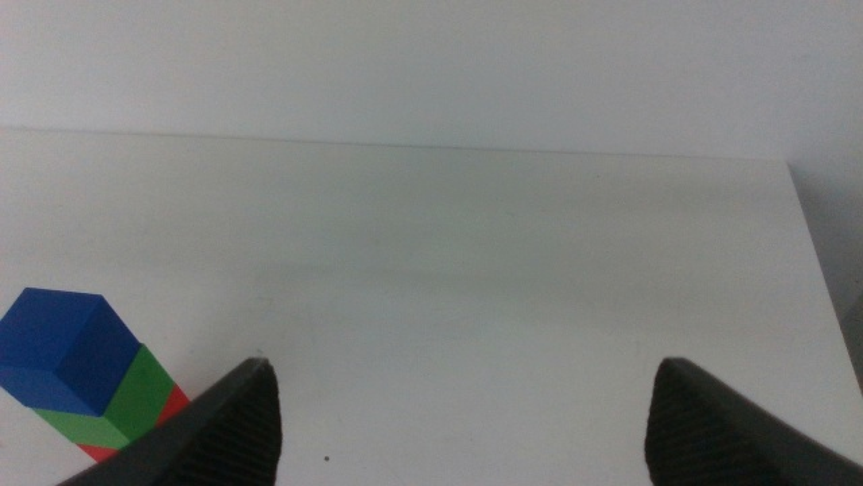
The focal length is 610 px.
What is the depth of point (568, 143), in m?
0.64
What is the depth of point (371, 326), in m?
0.51
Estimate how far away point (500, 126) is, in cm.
64.1
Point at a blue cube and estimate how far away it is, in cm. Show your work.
Pixel: (61, 347)
Opposite edges: (60, 411), (75, 293)
Size in pixels = √((75 − 60)² + (411 − 293)²) = 119 px
Actual size ≈ 6.8 cm
Distance from the camera = focal length × actual size ÷ size in pixels = 610 × 6.8 ÷ 119 = 34.9 cm
